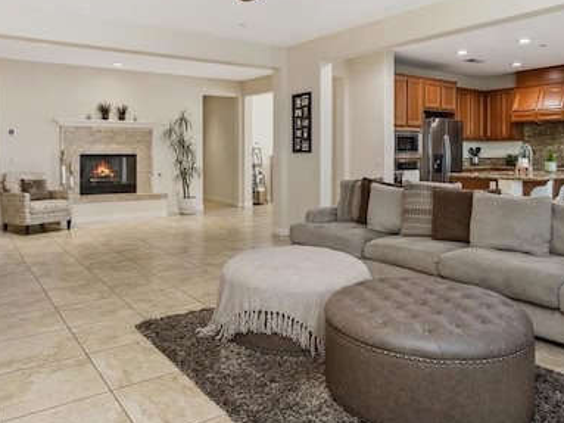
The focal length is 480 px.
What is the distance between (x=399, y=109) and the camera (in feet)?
23.3

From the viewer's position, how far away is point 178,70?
836 centimetres

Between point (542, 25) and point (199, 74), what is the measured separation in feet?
18.7

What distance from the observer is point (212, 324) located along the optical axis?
2.99 meters

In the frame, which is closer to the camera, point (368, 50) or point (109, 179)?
point (368, 50)

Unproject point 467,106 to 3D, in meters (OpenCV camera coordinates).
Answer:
(3.30, -1.88, 8.58)

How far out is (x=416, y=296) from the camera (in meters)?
2.29

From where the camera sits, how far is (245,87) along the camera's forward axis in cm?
962

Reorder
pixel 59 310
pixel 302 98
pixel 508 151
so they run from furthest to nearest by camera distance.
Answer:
1. pixel 508 151
2. pixel 302 98
3. pixel 59 310

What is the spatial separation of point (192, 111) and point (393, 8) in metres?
5.31

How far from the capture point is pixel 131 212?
8.34m

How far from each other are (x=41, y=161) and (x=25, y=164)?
0.25m

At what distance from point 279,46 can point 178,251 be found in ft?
10.1

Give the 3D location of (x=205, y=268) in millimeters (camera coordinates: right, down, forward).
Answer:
(-755, 552, 4737)

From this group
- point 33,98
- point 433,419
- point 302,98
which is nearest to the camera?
point 433,419

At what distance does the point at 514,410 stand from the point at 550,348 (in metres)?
1.14

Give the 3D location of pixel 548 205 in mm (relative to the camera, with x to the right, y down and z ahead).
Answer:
(1801, -48, 3324)

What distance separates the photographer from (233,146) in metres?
10.2

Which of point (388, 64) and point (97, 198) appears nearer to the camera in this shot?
point (388, 64)

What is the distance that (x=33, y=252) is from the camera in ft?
17.8

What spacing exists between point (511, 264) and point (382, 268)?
1036 mm

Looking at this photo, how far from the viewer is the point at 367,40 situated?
208 inches

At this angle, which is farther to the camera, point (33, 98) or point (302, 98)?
point (33, 98)
